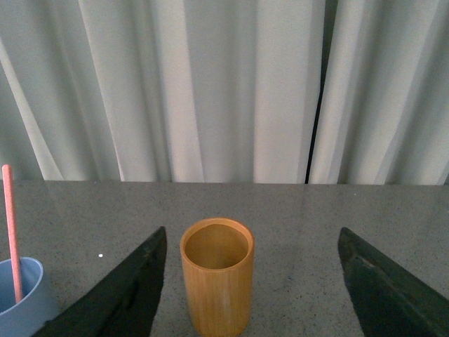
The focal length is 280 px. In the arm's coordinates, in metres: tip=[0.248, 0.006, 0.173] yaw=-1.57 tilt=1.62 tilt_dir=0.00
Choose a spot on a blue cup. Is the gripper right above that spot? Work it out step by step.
Blue cup: at (22, 319)
Where the gripper would land: below the picture
Offset right in the picture ~ -0.211 m
Offset up in the picture ~ 0.096 m
Picture right, in the arm's axes = (cos(yaw), sin(yaw)) = (cos(-1.57), sin(-1.57)) = (0.001, -1.000)
Picture up, in the arm's axes = (-sin(yaw), cos(yaw)) = (1.000, 0.001)
Move = offset right * picture right + offset up * picture up = -0.211 * (0.001, -1.000) + 0.096 * (1.000, 0.001) = (0.096, 0.211) m
Goal = tip + move = (0.248, 0.006) + (0.096, 0.211) = (0.344, 0.217) m
Distance to move = sqrt(0.096**2 + 0.211**2) = 0.232 m
Lined up (within 0.02 m)? 0.232 >= 0.02, so no
